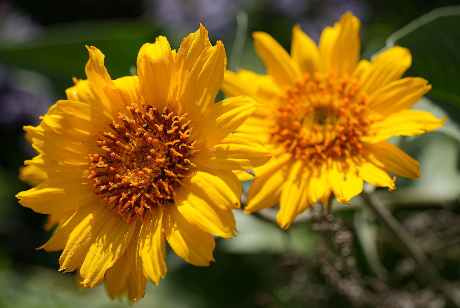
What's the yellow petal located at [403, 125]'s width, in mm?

7 millimetres

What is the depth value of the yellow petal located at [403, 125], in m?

0.182 metres

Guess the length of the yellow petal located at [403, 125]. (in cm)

2.6 centimetres

